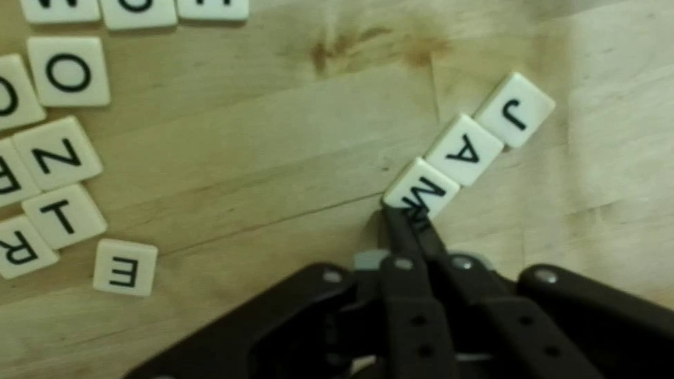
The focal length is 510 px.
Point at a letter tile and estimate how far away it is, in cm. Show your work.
Pixel: (68, 92)
Edge pixels: (31, 72), (106, 71)
Apparent span = sqrt((106 - 31)**2 + (72 - 71)**2) = 75 px
Actual span ~ 1.9 cm
Depth = focal length * actual span / apparent span = 510 * 1.9 / 75 = 12.9 cm
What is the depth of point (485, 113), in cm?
15.8
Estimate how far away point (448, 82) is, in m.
0.15
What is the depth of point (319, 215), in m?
0.17
